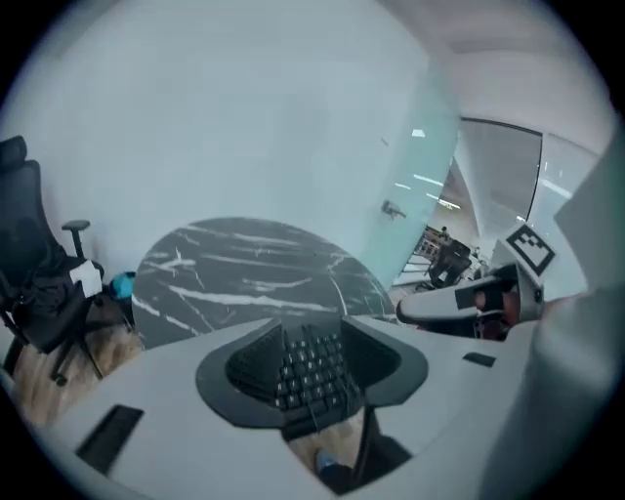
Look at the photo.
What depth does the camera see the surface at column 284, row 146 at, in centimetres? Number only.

63.6

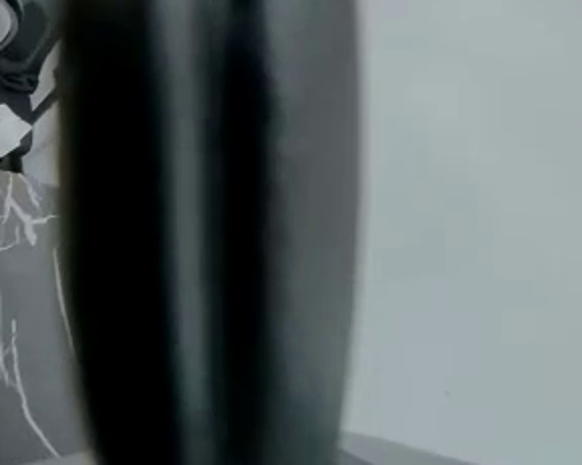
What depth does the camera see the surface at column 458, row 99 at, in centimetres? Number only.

70.1

